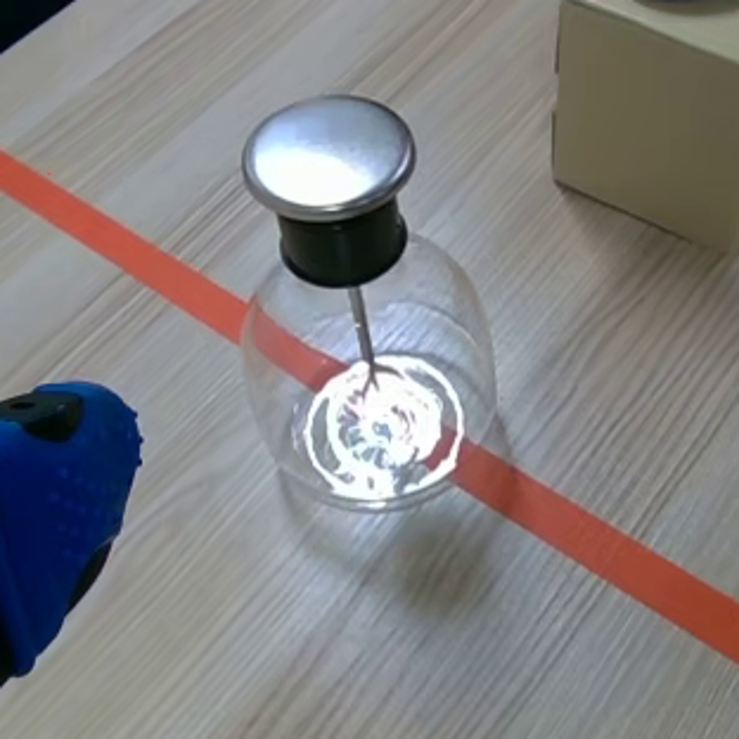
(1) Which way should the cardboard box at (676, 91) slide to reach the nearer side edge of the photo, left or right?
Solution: right
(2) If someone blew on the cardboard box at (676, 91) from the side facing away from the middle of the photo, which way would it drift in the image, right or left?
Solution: left
